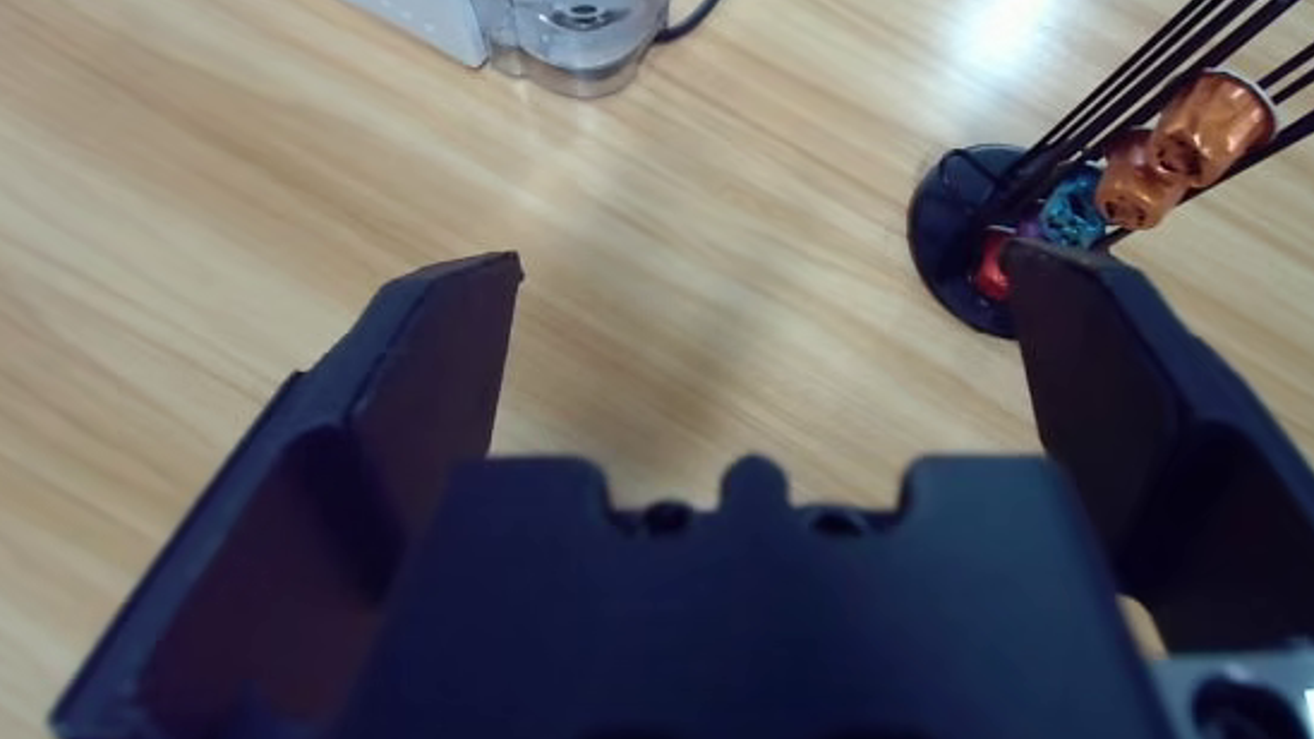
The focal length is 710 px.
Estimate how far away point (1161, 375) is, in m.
0.078
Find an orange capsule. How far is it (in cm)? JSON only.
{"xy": [1219, 118], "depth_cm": 22.1}
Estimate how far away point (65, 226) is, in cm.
30.7
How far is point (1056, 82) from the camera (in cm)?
42.6
